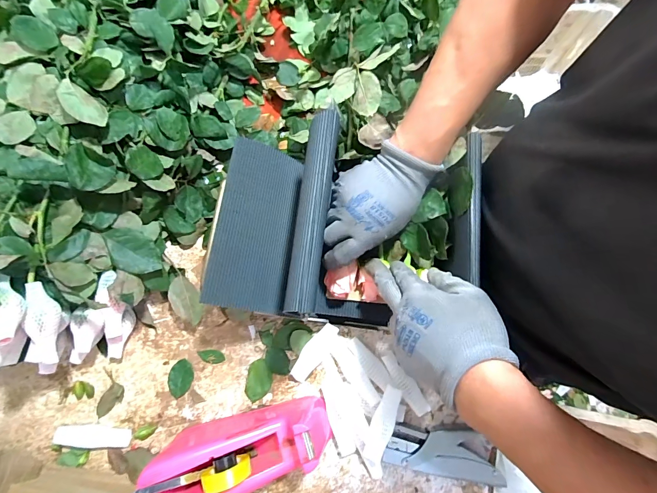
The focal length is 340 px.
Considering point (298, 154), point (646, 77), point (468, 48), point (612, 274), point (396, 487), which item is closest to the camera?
point (646, 77)

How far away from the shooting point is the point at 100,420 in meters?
0.452

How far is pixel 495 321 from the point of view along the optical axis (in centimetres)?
27.7

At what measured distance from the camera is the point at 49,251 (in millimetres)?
386

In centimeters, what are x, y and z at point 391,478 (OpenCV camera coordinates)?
(8.1, 29.7, 43.7)

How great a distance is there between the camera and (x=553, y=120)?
0.949 ft

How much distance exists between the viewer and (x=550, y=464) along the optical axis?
227mm

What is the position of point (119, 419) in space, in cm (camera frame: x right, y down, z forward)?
(-27.8, 23.0, 45.5)

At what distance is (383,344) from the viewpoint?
478 mm

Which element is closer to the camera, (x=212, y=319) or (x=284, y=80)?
(x=212, y=319)

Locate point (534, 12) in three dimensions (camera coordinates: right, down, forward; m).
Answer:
(0.178, -0.202, 0.295)

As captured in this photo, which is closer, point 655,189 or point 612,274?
point 655,189

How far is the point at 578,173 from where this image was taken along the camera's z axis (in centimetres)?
24.8

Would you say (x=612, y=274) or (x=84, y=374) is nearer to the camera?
(x=612, y=274)

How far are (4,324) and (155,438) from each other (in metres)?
0.230

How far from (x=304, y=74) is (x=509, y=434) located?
0.565 metres

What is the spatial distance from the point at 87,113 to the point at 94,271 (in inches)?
7.30

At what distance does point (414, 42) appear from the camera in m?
0.506

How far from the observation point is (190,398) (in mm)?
461

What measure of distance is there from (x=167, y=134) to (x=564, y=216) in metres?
0.475

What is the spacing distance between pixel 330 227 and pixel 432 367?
17.6 cm

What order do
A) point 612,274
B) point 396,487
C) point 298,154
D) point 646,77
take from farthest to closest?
point 298,154 → point 396,487 → point 612,274 → point 646,77

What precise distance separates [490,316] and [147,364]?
0.438 m
